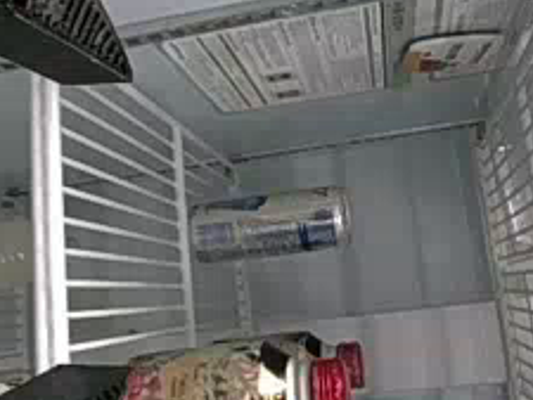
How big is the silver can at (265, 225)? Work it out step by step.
Actual size ~ 12.9 cm
Edge pixels: (193, 234), (349, 215)
Apparent size = sqrt((349 - 193)**2 + (234 - 215)**2) = 157 px
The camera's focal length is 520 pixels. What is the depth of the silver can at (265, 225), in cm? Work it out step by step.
Distance from the camera = focal length * actual size / apparent size = 520 * 12.9 / 157 = 42.7 cm
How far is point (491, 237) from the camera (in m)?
0.54
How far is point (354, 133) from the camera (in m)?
0.55
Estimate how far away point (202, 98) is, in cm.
41.1
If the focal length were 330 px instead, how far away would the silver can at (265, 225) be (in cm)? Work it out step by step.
Distance from the camera = focal length * actual size / apparent size = 330 * 12.9 / 157 = 27.1 cm
